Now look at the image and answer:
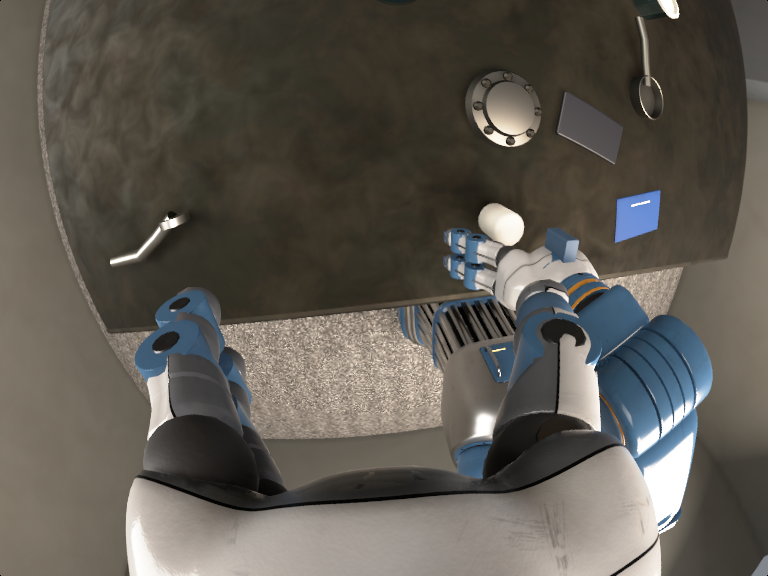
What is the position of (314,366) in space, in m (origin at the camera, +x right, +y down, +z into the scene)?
(-0.399, 0.450, 1.584)

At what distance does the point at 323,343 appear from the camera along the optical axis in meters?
1.51

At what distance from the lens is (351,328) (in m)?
1.47

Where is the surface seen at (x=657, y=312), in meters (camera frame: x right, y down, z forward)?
(2.362, 0.212, 1.695)

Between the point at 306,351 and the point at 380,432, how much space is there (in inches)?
36.73

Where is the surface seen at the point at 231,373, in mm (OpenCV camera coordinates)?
(-60, 33, 99)

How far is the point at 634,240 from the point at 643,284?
6.047 feet

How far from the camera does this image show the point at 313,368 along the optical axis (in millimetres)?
1592

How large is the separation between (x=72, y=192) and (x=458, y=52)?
62.2 centimetres

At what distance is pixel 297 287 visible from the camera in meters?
0.39

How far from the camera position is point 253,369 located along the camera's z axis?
157.3 cm

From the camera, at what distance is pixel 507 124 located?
277 millimetres

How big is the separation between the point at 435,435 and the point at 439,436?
31 millimetres

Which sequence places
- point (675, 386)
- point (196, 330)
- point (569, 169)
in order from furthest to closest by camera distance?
point (569, 169), point (675, 386), point (196, 330)

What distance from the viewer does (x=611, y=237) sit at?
38.2cm

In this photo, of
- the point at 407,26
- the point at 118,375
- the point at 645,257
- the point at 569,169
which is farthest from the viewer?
the point at 118,375

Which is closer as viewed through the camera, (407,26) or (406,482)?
(406,482)

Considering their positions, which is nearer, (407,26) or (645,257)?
(407,26)

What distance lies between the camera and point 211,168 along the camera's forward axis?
294mm

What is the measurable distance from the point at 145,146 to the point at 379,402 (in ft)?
5.93

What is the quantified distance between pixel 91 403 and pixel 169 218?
208.3cm

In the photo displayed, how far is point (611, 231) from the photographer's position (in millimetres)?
377

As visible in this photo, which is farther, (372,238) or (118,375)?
(118,375)
